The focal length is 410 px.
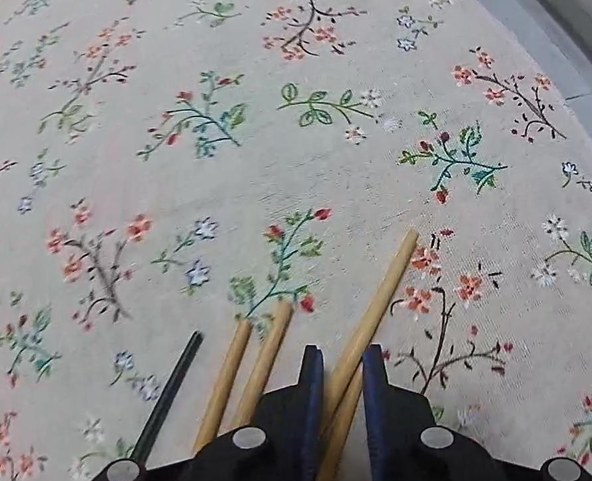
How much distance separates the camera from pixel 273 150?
162 mm

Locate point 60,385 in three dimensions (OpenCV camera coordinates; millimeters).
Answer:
(-97, 56, 139)

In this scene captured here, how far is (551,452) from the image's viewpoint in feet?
0.363

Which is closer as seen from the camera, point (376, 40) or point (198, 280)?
point (198, 280)

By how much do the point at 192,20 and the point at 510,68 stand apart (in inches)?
6.45

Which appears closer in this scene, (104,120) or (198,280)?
(198,280)

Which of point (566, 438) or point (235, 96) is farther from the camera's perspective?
point (235, 96)

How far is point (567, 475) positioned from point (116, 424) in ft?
0.473

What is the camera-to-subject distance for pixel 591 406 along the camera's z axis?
0.113 metres

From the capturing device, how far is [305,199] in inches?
6.06

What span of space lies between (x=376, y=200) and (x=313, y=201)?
0.024m

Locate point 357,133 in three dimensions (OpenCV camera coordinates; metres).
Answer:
(0.024, -0.043, 0.161)

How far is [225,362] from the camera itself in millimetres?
135

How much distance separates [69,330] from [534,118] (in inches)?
8.57

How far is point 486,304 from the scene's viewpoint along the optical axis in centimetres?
13.3

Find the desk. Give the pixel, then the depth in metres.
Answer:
[217, 118], 0.169 metres

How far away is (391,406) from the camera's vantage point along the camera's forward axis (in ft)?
0.286

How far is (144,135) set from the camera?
17.1 centimetres
